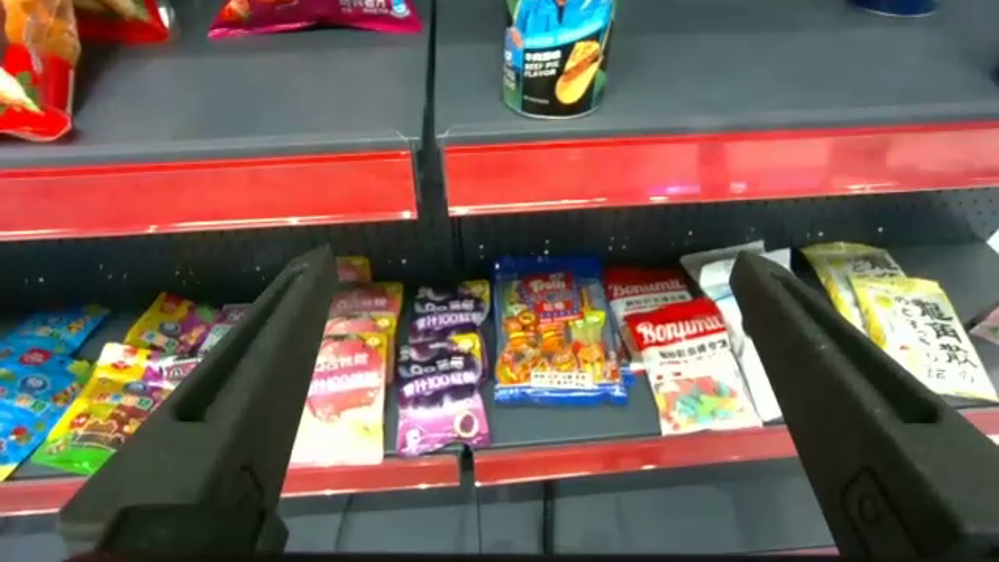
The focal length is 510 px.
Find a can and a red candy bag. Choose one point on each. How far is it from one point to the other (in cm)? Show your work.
Can: pixel (556, 44), depth ~ 27.3 cm
Red candy bag: pixel (39, 46), depth ~ 31.4 cm
Offset across the image ~ 32.2 cm
Depth offset = 31.4 - 27.3 = 4.1 cm
Straight-line distance = sqrt(offset across the image**2 + depth offset**2) = sqrt(32.2**2 + 4.1**2) = 32.5 cm
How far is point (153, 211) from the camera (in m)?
0.295
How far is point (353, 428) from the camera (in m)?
0.596
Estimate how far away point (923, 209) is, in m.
0.789
